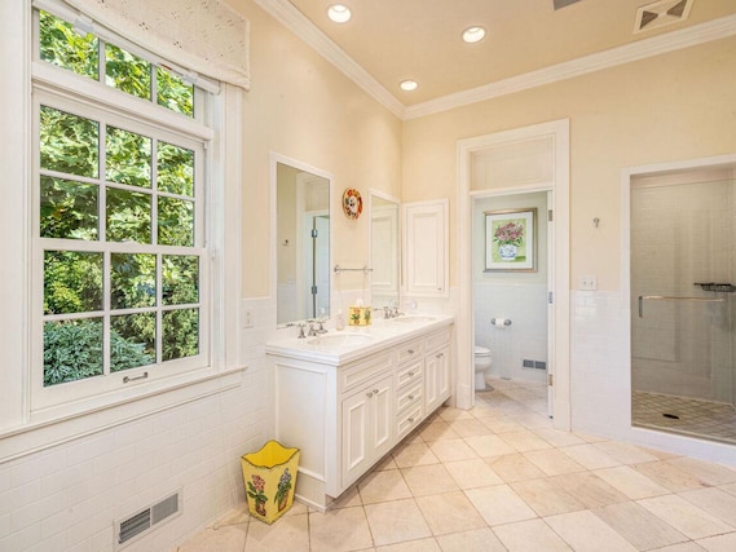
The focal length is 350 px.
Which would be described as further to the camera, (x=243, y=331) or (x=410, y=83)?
(x=410, y=83)

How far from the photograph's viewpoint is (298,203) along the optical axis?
2359mm

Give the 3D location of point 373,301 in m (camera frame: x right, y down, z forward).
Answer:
(0.05, 0.23, 3.09)

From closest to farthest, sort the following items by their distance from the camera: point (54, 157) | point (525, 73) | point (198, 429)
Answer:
1. point (54, 157)
2. point (198, 429)
3. point (525, 73)

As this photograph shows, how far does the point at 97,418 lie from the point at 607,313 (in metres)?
3.17

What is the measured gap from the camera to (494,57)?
8.75ft

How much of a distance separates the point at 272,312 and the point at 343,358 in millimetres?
587

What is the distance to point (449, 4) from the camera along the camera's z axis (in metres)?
2.14

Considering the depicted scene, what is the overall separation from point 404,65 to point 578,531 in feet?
10.7

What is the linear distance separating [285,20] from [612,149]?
251cm

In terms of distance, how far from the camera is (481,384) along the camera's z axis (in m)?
3.78

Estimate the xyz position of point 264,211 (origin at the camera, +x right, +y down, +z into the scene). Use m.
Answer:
(-0.61, -0.38, 2.09)

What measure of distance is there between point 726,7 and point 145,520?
4270mm

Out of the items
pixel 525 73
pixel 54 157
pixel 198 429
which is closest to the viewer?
pixel 54 157

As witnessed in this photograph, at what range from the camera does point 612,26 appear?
2.31m

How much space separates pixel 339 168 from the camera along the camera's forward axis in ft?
8.89

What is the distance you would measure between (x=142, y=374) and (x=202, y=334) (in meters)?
0.32

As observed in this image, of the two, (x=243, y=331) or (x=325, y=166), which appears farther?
(x=325, y=166)

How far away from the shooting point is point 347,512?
1.87m

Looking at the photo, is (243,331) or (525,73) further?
(525,73)

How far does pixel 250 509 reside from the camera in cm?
185

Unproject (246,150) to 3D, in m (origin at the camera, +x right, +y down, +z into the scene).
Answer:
(-0.68, -0.70, 1.99)

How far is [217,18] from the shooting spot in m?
1.82
